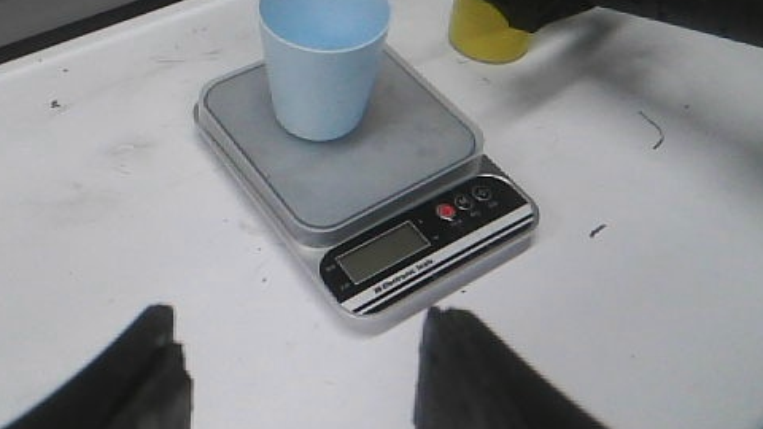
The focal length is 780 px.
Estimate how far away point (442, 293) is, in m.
0.45
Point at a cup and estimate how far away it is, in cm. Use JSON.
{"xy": [323, 18], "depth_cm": 46.4}
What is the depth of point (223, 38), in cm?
60.2
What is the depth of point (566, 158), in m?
0.53
